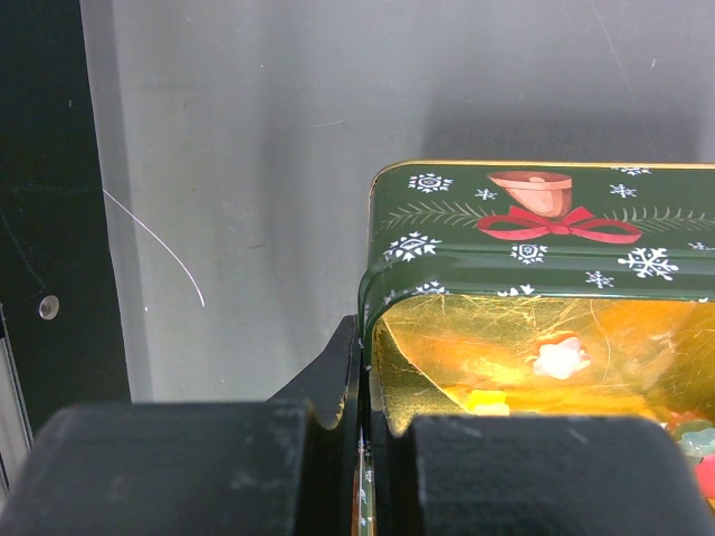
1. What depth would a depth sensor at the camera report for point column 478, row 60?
~6.8 inches
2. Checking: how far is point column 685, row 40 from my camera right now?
~6.7 inches
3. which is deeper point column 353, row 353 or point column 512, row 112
point column 512, row 112
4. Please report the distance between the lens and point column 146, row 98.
~6.9 inches
